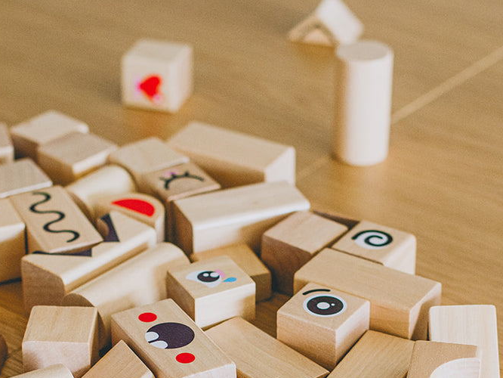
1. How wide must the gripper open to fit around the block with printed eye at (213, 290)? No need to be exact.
3 cm
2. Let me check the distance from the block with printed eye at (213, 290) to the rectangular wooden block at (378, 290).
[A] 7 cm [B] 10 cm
A
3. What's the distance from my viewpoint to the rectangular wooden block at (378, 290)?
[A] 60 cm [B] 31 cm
A
